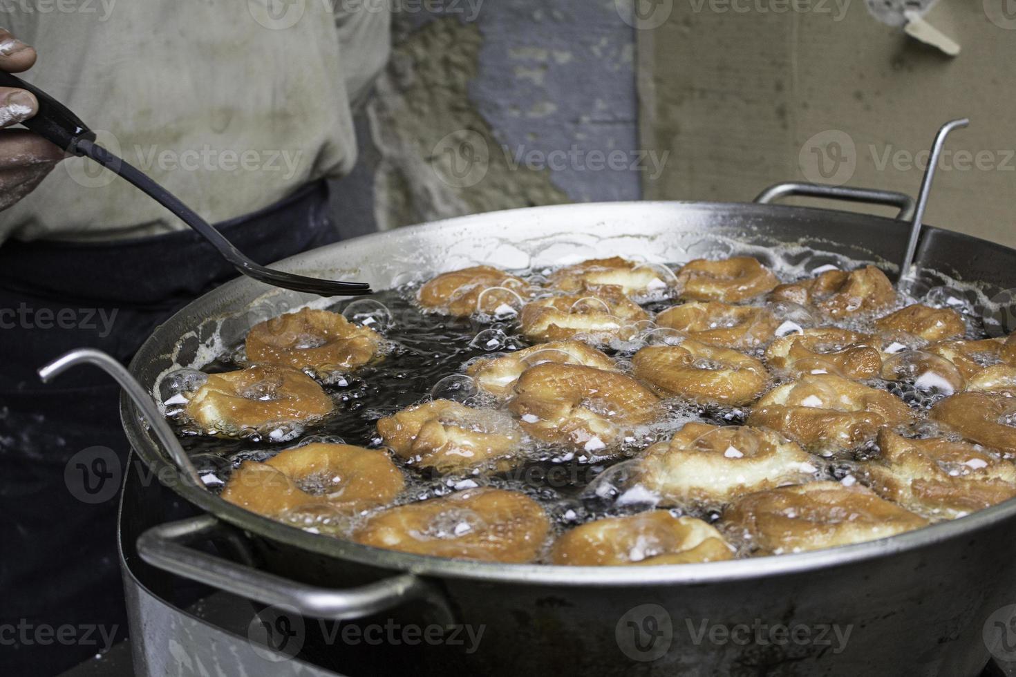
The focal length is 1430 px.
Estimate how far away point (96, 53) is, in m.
1.237
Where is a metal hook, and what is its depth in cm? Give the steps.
Position in the image: (925, 197)
Edges: (898, 287), (949, 122)
Span in pixels = sqrt((949 - 898)^2 + (287 - 122)^2) = 173 px
True span: about 13.6 cm
Depth = focal length * true span / span in pixels = 1430 * 13.6 / 173 = 112.4 cm
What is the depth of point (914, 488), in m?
0.807
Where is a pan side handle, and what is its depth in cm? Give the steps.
Position in the image: (271, 586)
Edges: (137, 546), (445, 613)
Span in pixels = sqrt((445 - 137)^2 + (613 - 546)^2) = 315 px
True span: about 14.9 cm
Depth = focal length * true span / span in pixels = 1430 * 14.9 / 315 = 67.6 cm
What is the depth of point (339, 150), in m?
1.491
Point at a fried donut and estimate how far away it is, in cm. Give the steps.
Position in the image: (817, 517)
Edges: (723, 519), (927, 521)
Span in pixels = sqrt((927 - 723)^2 + (521 - 519)^2) = 204 px
True span: about 10.9 cm
Depth = focal length * true span / span in pixels = 1430 * 10.9 / 204 = 76.4 cm
